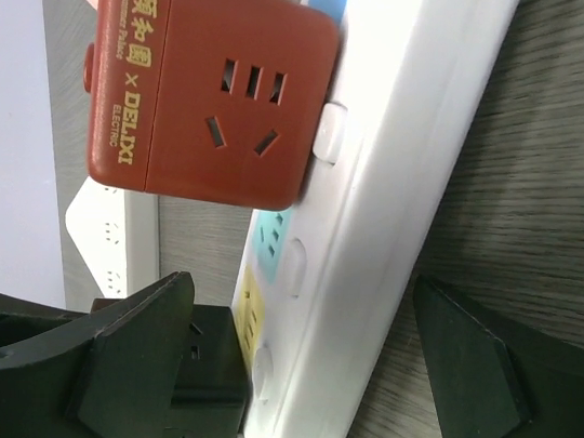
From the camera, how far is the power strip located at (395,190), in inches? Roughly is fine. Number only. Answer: 4
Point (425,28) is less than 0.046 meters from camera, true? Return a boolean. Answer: False
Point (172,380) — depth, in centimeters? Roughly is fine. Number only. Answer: 13
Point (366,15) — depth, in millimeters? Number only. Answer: 107
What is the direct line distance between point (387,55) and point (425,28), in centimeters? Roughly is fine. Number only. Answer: 1
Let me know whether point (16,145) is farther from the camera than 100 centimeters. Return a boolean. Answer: False
